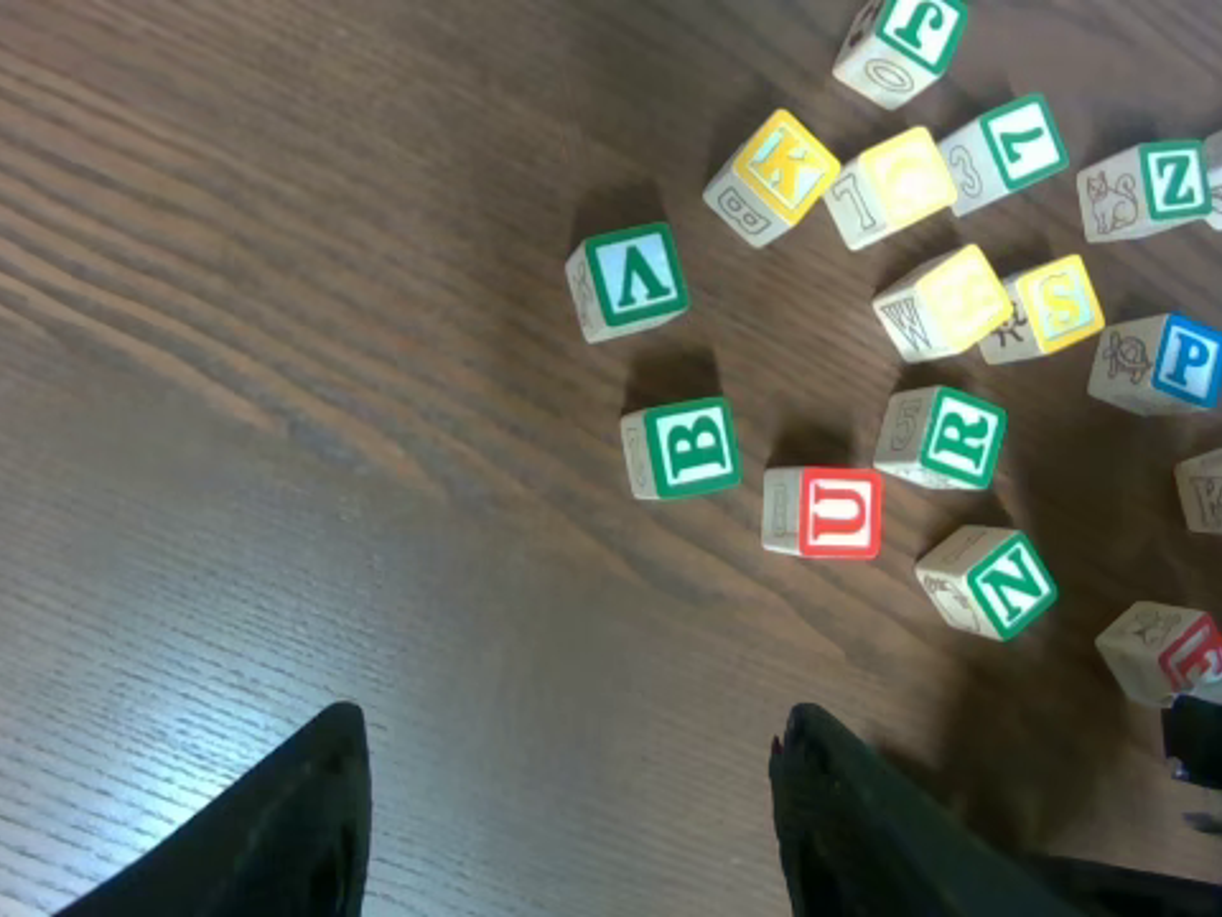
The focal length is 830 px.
how wide the block at <767, 189> is? Roughly is fine.
40 mm
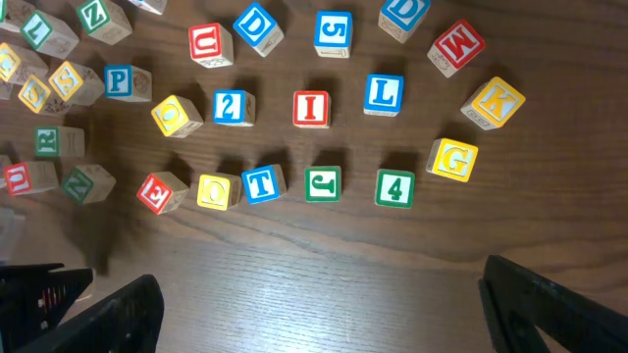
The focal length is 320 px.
how wide the wooden cube at <162, 192> is? Roughly is fine.
40 mm
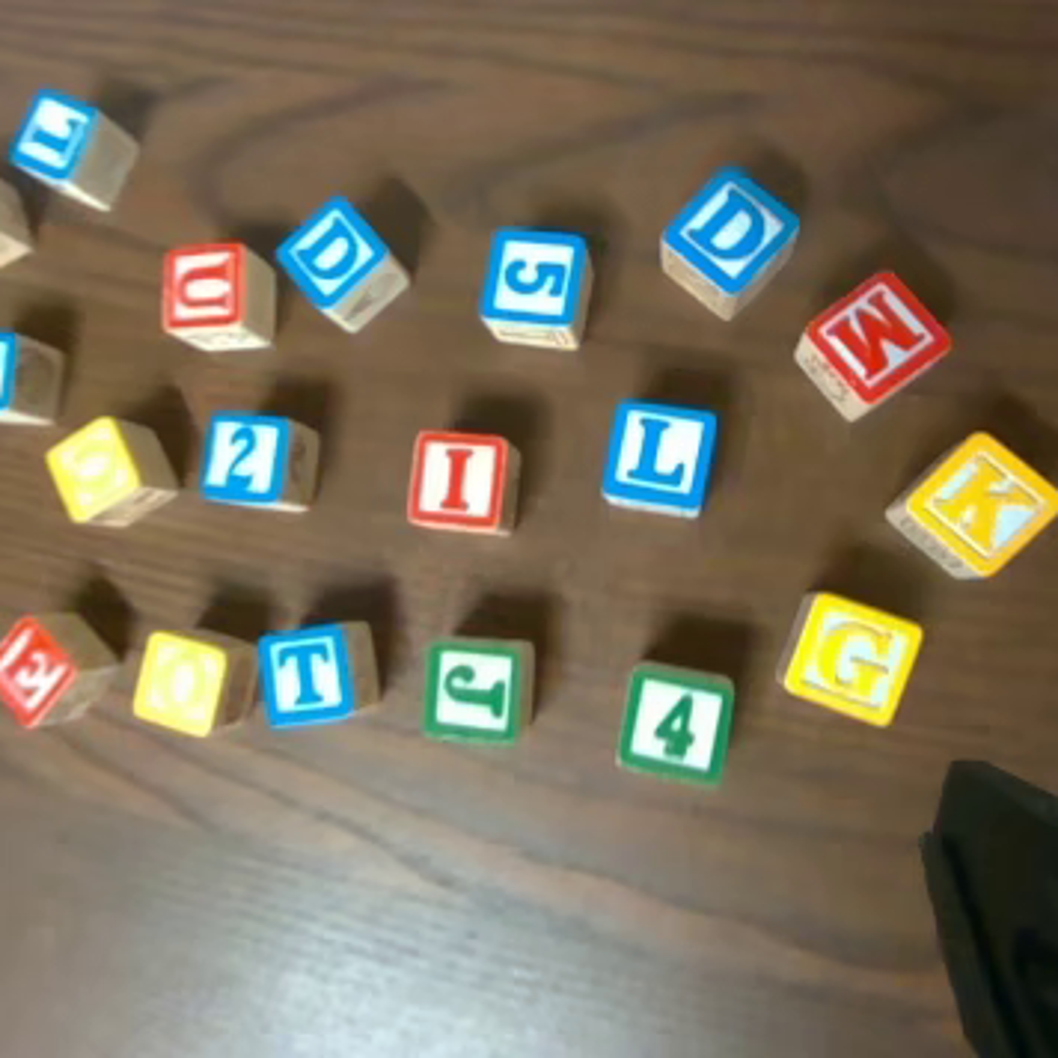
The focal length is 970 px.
how wide the blue-bordered cube at <533, 310> is? Roughly is fine.
33 mm
